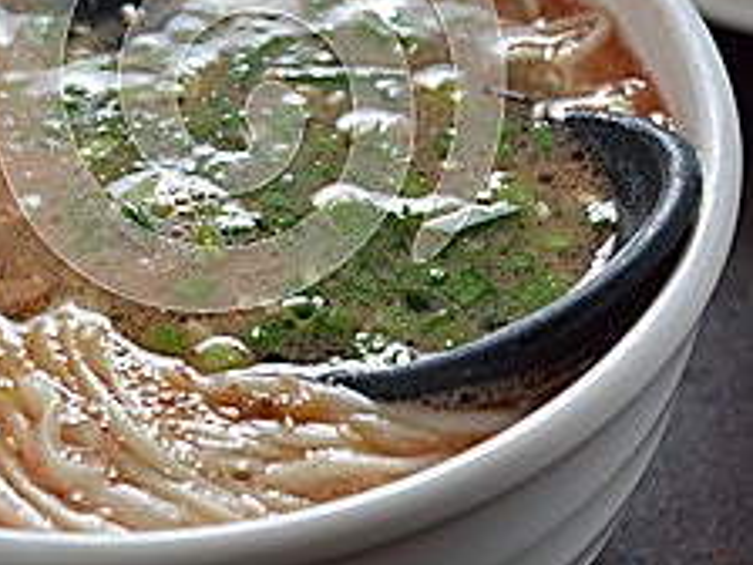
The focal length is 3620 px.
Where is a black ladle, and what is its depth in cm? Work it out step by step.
Position in the image: (586, 304)
Edge pixels: (411, 398), (694, 153)
Apparent size = sqrt((694 - 411)**2 + (398 - 153)**2) = 374 px
True size ~ 6.8 cm
Depth = focal length * true size / apparent size = 3620 * 6.8 / 374 = 65.8 cm
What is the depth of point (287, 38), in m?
0.734
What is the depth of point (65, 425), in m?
0.646
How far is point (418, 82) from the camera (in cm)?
72.2
